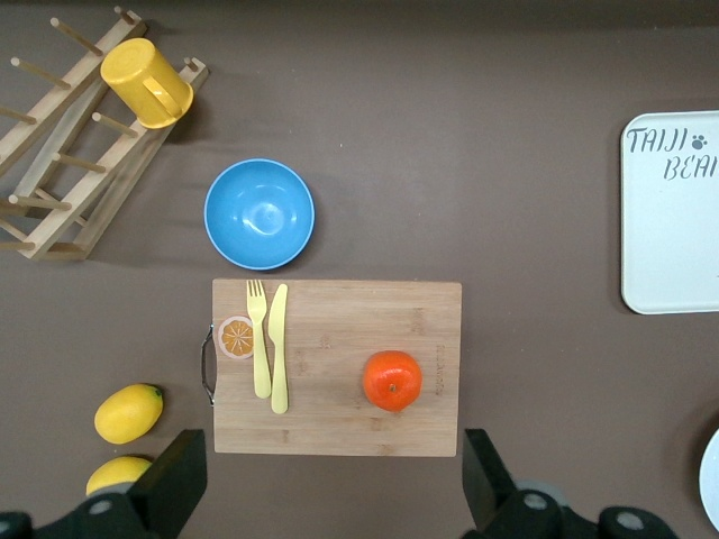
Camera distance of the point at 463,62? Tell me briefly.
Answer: Along the camera's viewing axis, the point at 463,62 is 0.569 m out.
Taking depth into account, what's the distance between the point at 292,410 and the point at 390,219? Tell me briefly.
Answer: The real-world distance between the point at 292,410 and the point at 390,219 is approximately 0.288 m.
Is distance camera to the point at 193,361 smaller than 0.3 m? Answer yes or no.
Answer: No
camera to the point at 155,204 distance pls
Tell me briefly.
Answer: From where the picture was taken, the point at 155,204 is about 0.581 m away.
